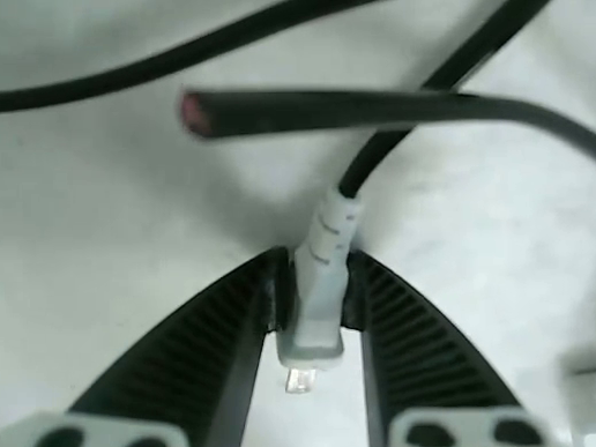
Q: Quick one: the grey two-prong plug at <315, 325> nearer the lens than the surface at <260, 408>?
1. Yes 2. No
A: 1. Yes
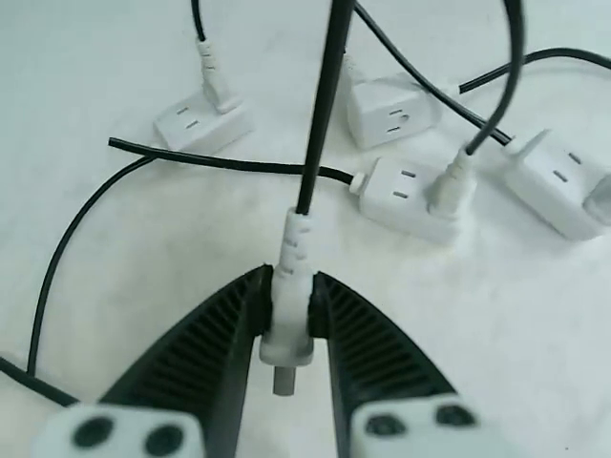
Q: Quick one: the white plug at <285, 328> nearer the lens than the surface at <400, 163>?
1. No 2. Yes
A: 2. Yes
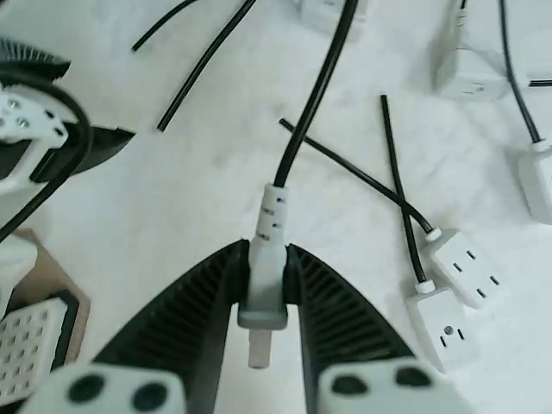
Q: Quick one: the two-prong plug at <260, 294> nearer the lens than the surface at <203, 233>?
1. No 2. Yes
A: 2. Yes
